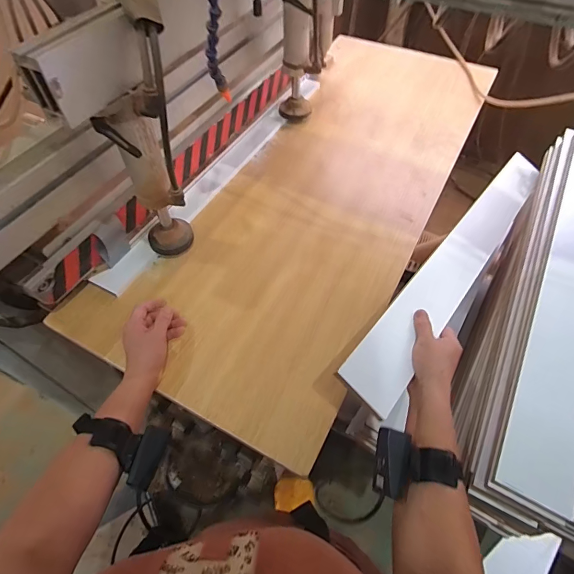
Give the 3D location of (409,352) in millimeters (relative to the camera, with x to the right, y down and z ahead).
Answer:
(161, 87, 503)

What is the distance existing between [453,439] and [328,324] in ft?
0.796

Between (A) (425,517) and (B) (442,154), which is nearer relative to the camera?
(A) (425,517)

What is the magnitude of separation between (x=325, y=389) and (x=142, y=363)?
0.841 ft

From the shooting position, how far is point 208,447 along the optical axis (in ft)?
4.478

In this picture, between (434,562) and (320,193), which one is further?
(320,193)

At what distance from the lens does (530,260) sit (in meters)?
0.643

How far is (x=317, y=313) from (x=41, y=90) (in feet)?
1.493

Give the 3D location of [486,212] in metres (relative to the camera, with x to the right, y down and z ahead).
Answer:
(0.375, -0.141, 0.718)

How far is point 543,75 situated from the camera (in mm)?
1651

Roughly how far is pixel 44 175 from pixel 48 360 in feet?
2.279

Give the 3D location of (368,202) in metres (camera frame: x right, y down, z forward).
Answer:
(0.164, -0.168, 0.766)

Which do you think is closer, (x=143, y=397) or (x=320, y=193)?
(x=143, y=397)

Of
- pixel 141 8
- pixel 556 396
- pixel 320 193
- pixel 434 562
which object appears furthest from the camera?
pixel 320 193

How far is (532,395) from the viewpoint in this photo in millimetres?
542

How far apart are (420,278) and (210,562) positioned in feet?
1.427

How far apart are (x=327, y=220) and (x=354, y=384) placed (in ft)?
1.247

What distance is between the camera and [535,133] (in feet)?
6.334

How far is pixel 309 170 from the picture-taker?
830 mm

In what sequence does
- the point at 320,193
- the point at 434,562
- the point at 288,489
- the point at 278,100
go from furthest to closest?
the point at 288,489 > the point at 278,100 > the point at 320,193 > the point at 434,562

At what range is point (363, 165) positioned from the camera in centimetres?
83.4

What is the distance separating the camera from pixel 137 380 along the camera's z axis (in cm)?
51.0

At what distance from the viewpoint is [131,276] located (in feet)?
2.186
